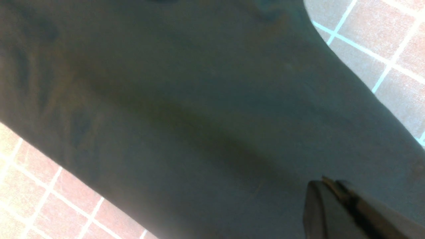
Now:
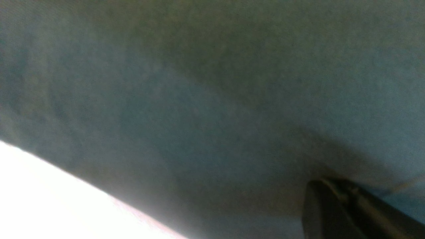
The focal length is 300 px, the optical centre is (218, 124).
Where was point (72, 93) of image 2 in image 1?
[93, 150]
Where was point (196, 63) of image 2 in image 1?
[151, 139]
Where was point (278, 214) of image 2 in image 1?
[185, 218]
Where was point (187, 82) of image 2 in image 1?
[147, 148]
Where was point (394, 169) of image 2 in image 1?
[236, 193]
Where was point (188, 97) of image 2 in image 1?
[146, 154]
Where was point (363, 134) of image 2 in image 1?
[222, 176]
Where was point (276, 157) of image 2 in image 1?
[185, 186]
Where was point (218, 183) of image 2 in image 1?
[157, 200]
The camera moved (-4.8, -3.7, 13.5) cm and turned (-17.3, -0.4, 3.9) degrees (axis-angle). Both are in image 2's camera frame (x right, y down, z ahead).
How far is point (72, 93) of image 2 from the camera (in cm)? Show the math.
Same point in image 1: (93, 150)
Lens distortion: small
With the camera's turn undone = (93, 150) rotated by (17.3, 0.4, -3.9) degrees = (93, 67)
Disparity in y = 67 - 93 = -26 px
Pixels from centre = 67 - 124 = -57 px
Depth = (focal length * move down - pixels from centre * move ahead) / disparity = (300 * (-3.7) - (-57) * 13.5) / (-26) = (-1110 - (-769.5)) / (-26) = -340.5 / (-26) = 13.1 cm
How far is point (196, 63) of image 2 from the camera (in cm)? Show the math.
Same point in image 1: (151, 139)
Lens distortion: small
With the camera's turn undone = (151, 139) rotated by (17.3, 0.4, -3.9) degrees = (149, 52)
Disparity in x = 149 - 196 = -47 px
Pixels from centre = 149 - 218 = -69 px
Depth = (focal length * move right - pixels from centre * move ahead) / disparity = (300 * (-4.8) - (-69) * 13.5) / (-47) = (-1440 - (-931.5)) / (-47) = -508.5 / (-47) = 10.8 cm
